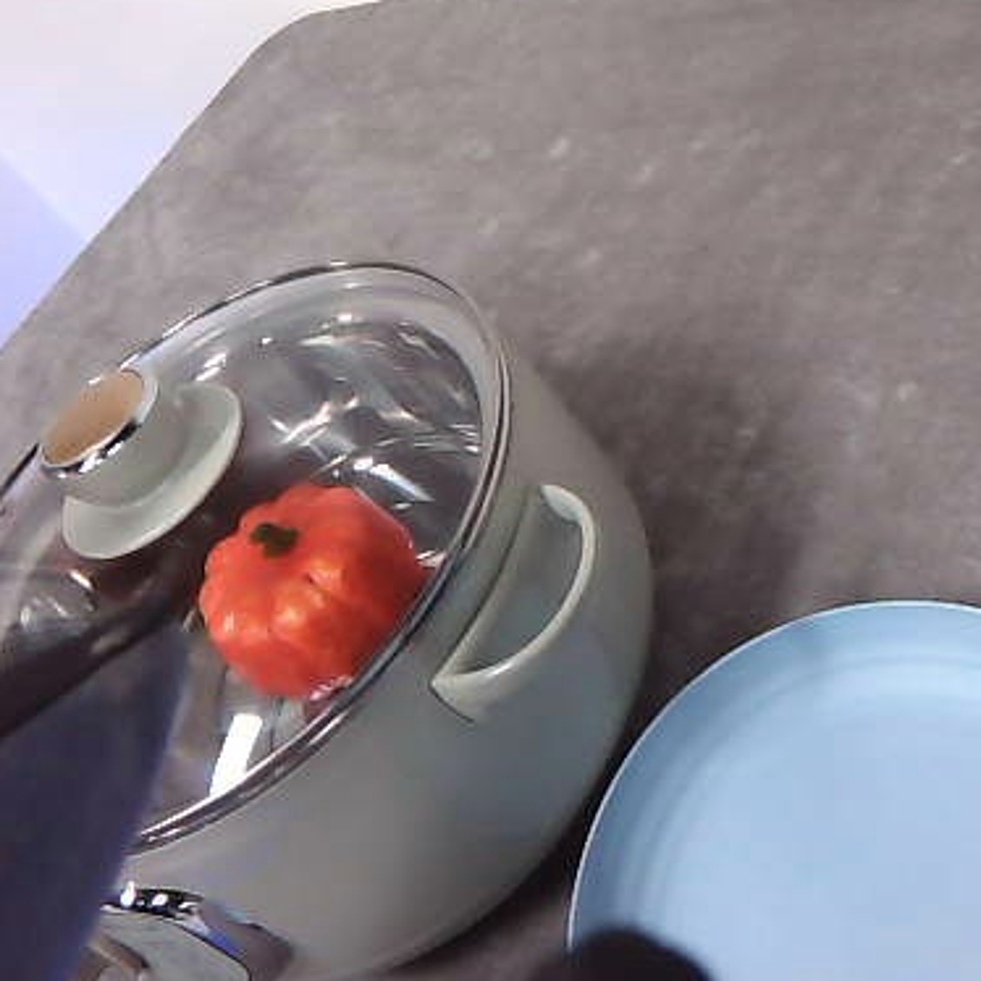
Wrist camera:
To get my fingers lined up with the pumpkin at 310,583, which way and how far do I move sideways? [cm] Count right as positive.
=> -10.3
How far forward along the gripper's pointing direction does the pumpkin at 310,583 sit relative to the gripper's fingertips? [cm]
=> 25.1
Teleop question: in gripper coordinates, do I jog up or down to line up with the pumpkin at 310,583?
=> down
